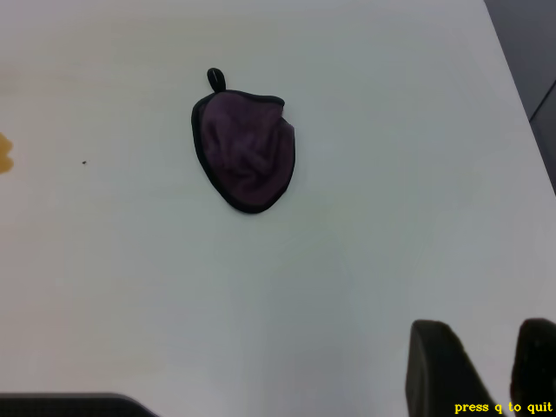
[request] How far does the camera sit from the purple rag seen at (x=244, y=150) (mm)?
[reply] 577
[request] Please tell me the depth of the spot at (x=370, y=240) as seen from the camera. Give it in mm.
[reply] 551
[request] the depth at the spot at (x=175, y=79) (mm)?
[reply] 649
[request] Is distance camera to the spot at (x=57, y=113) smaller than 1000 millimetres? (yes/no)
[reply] yes
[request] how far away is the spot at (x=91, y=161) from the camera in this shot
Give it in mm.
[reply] 582
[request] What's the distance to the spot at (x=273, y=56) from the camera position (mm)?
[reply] 679
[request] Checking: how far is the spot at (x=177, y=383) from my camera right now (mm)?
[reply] 468
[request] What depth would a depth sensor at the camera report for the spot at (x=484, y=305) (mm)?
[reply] 521
